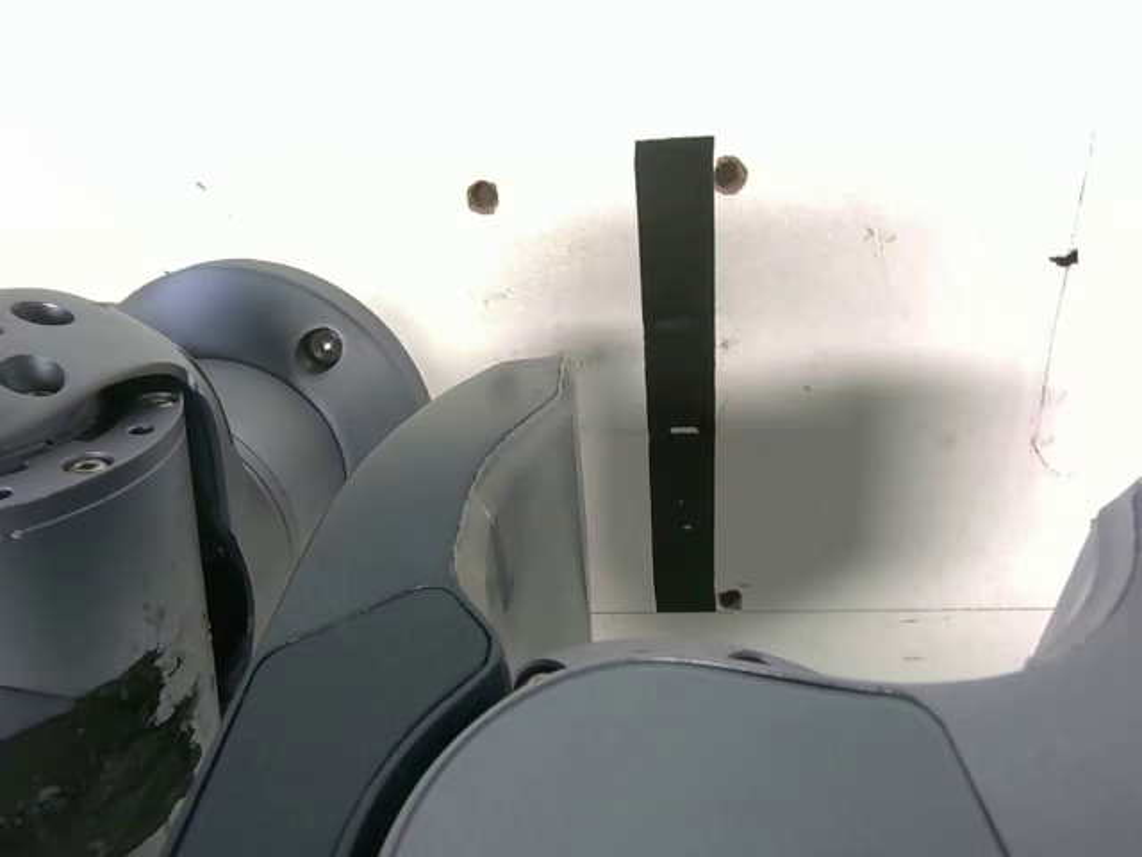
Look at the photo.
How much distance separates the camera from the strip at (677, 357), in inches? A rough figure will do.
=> 8
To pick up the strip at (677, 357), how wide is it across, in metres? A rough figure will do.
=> 0.02
